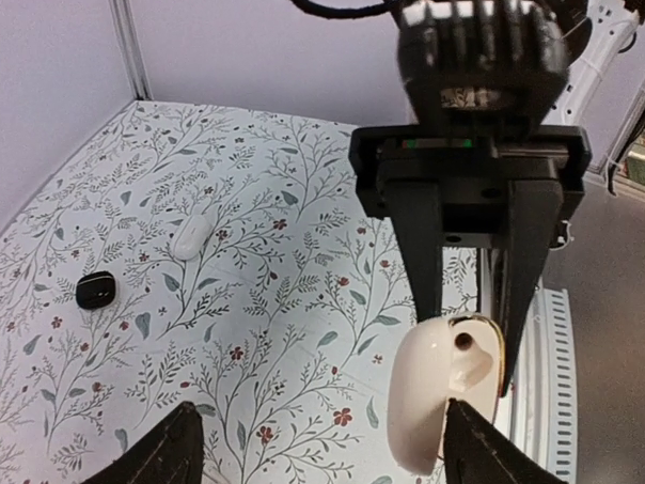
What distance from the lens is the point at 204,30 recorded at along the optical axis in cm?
60.3

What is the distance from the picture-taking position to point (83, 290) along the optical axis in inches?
14.30

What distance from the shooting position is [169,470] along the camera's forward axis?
0.070 meters

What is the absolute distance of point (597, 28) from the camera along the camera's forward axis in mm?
273

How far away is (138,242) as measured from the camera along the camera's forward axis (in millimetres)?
439

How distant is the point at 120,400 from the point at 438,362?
13.39 inches

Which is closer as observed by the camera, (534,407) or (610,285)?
(534,407)

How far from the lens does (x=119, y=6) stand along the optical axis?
56.7 cm

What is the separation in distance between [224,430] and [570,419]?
356 millimetres

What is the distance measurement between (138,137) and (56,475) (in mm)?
558

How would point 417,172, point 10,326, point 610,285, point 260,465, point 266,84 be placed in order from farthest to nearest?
point 266,84 > point 610,285 > point 10,326 > point 260,465 > point 417,172

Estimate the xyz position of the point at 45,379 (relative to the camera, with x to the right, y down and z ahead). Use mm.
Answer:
(-311, 156, 308)

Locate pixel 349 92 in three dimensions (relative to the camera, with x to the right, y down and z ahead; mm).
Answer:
(50, -276, 634)

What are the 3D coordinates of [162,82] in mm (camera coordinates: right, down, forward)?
(-360, -358, 715)

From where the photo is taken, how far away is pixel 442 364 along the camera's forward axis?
0.330 feet

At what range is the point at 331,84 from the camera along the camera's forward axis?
632 millimetres

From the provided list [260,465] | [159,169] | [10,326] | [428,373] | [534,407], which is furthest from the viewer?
[159,169]

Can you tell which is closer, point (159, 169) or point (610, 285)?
point (610, 285)

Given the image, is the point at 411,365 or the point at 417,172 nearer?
the point at 411,365

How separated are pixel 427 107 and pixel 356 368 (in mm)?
308

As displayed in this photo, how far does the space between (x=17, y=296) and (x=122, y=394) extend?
0.764 ft

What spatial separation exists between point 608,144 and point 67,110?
40.90 inches

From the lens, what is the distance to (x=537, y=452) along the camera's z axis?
27.9 cm
